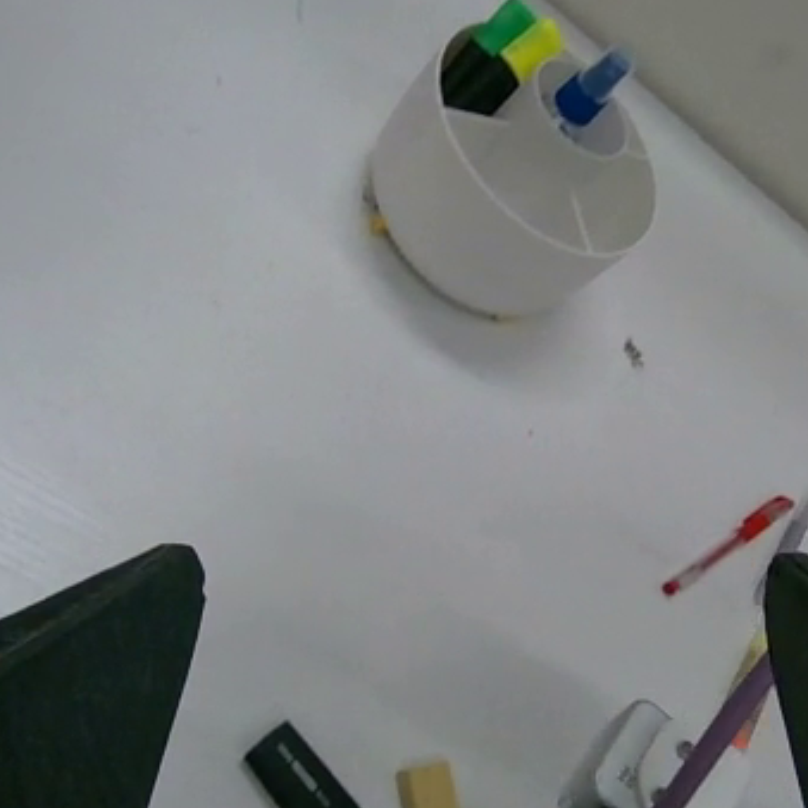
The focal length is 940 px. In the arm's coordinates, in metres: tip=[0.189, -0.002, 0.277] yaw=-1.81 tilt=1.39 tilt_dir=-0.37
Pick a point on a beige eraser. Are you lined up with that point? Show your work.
Beige eraser: at (430, 799)
Spot straight below the gripper: (85, 766)
Error right in the picture: about 0.143 m
Error up in the picture: about -0.002 m
Picture right, in the arm's axes = (cos(yaw), sin(yaw)) = (cos(-1.81), sin(-1.81)) = (-0.237, -0.972)
Picture up, in the arm's axes = (-sin(yaw), cos(yaw)) = (0.972, -0.237)
Move = error right * picture right + error up * picture up = 0.143 * (-0.237, -0.972) + (-0.002) * (0.972, -0.237) = (-0.036, -0.139) m
Target = tip + move = (0.189, -0.002) + (-0.036, -0.139) = (0.153, -0.141) m
Length of the move = sqrt((-0.036)^2 + (-0.139)^2) = 0.144 m
Lined up (within 0.02 m)? 0.144 >= 0.02, so no
